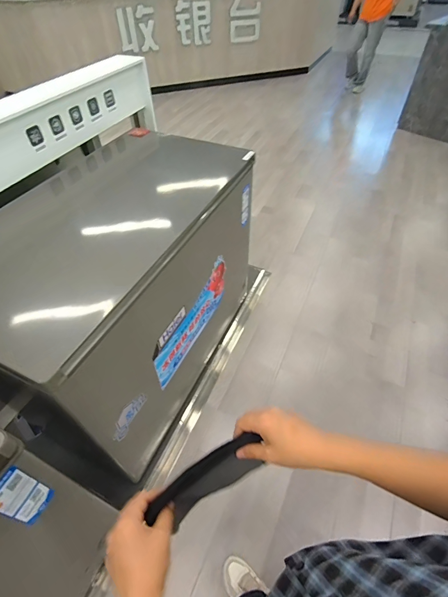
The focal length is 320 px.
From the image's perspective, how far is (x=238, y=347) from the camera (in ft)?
5.97

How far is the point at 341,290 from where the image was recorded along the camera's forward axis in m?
2.01

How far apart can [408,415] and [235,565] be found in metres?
1.00

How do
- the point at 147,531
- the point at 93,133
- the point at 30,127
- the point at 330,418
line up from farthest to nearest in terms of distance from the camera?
the point at 330,418
the point at 93,133
the point at 30,127
the point at 147,531

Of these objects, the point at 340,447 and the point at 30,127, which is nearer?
the point at 340,447

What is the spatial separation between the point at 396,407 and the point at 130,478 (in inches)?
48.85

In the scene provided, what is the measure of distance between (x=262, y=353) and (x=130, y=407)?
94.0 cm

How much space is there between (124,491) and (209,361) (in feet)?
2.26

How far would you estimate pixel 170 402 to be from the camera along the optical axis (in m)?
1.82

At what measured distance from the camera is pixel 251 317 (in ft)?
6.41

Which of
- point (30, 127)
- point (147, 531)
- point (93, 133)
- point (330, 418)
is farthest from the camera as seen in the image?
point (330, 418)

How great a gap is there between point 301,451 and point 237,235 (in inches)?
60.32

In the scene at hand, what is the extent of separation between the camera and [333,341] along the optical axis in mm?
1796

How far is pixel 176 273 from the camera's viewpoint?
6.120 feet

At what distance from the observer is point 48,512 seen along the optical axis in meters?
1.14

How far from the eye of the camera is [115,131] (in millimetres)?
1874

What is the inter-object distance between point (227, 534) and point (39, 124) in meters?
1.74

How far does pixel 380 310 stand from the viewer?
6.381ft

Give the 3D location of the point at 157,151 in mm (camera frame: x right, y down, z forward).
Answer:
(-310, -686, 1505)

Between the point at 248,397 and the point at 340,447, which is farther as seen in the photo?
the point at 248,397

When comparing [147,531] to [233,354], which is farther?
[233,354]

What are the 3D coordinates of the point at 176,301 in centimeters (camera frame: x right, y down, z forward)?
(-27.8, 1.8, 188.6)

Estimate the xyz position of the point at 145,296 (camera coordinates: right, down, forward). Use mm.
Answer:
(-442, -10, 1809)
